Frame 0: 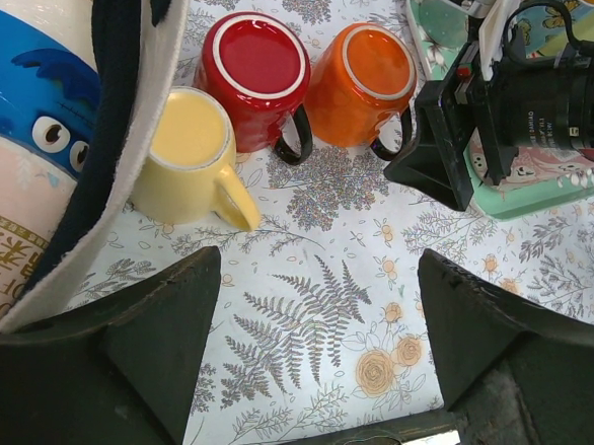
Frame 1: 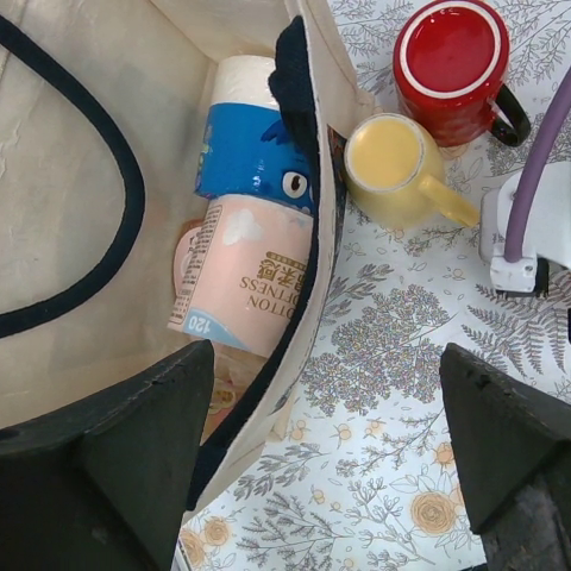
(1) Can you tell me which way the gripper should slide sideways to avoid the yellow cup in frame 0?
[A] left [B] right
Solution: B
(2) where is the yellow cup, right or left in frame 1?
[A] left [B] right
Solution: B
